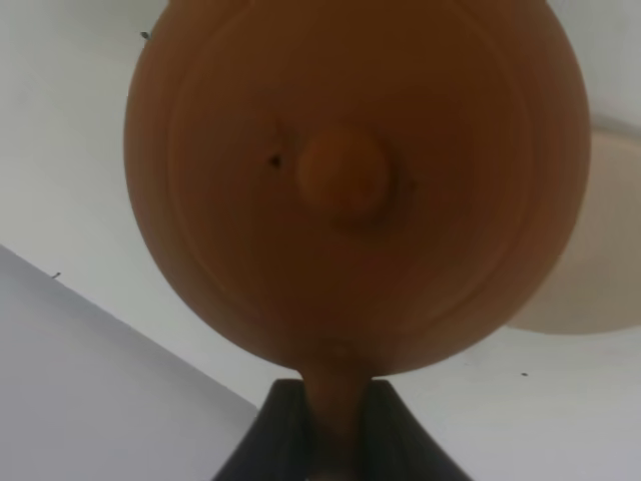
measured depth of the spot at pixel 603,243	9.5 inches
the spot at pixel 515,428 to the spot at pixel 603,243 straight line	4.7 inches
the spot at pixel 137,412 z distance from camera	13.8 inches
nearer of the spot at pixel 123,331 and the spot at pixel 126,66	the spot at pixel 126,66
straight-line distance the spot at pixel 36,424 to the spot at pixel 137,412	2.0 inches
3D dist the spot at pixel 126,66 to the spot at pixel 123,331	6.2 inches
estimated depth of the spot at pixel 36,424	12.9 inches
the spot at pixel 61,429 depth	13.1 inches
